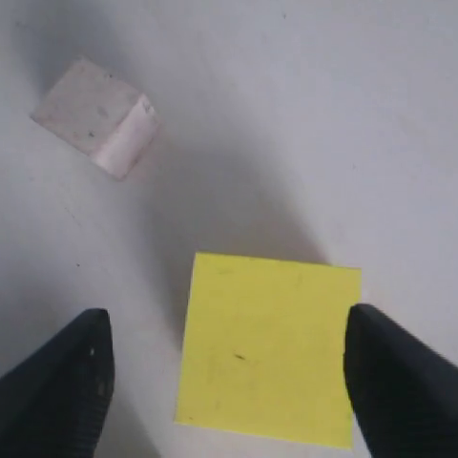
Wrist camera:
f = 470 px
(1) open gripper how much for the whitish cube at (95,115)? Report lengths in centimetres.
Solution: The whitish cube at (95,115) is roughly 5.3 centimetres across.
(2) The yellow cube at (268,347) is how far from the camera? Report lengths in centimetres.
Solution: The distance between the lens and the yellow cube at (268,347) is 16.7 centimetres.
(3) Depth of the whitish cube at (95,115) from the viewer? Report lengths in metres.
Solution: The whitish cube at (95,115) lies at roughly 0.223 metres from the camera.
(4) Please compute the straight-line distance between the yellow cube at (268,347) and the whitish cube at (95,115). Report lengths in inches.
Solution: As the crow flies, the yellow cube at (268,347) to the whitish cube at (95,115) is 5.2 inches.
